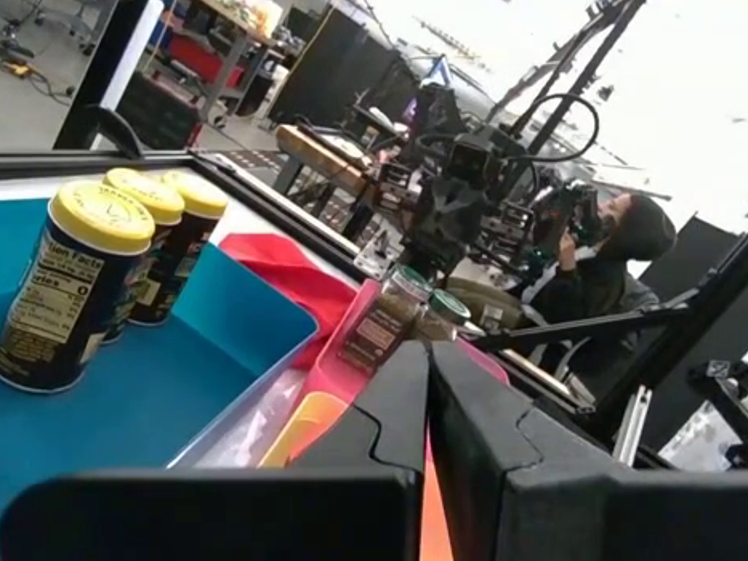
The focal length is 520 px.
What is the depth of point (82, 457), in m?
0.269
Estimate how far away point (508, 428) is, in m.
0.068
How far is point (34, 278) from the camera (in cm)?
25.9
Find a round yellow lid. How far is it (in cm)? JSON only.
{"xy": [96, 213], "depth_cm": 25.7}
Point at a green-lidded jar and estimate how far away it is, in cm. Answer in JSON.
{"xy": [385, 322], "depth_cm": 51.2}
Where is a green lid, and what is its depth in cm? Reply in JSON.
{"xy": [449, 306], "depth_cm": 50.2}
